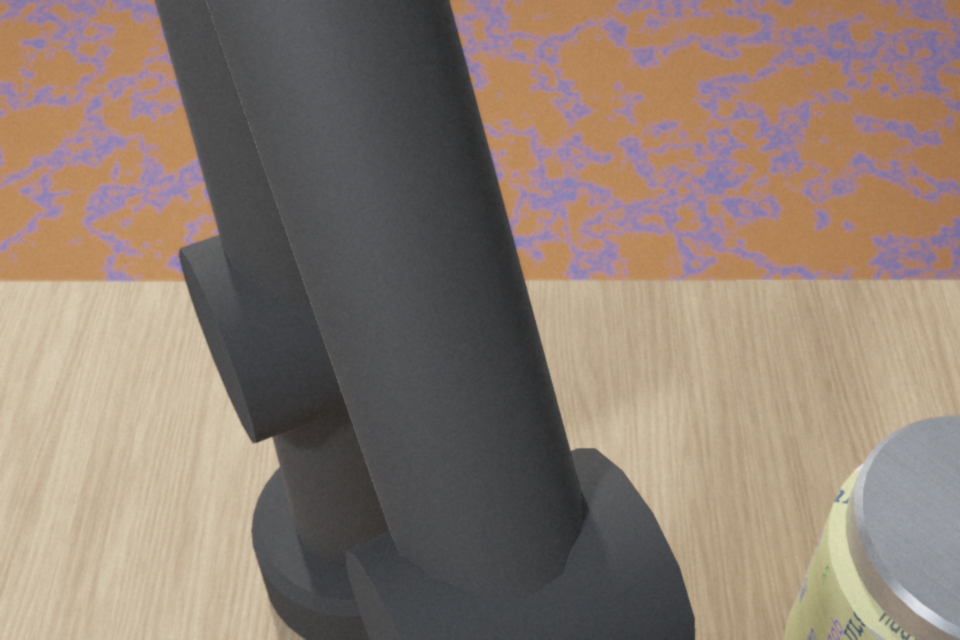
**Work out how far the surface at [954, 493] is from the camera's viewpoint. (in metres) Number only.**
0.334

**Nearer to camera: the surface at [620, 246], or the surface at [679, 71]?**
surface at [620, 246]

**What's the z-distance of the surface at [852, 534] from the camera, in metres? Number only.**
0.333

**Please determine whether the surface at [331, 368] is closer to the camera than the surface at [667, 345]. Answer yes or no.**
yes

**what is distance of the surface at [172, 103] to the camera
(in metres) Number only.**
2.016

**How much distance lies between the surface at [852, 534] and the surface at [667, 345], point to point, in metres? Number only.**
0.175

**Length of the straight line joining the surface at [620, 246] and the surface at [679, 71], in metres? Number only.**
0.452

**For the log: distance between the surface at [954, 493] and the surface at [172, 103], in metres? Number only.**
1.858

